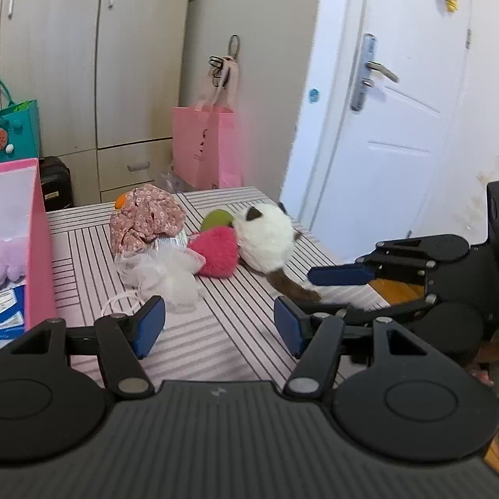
Find a white plush cat and give the pixel.
Answer:
(265, 243)
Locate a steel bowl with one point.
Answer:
not in view
Locate the white door with one point.
Answer:
(388, 122)
Find the pink paper bag and give the pixel.
Answer:
(203, 150)
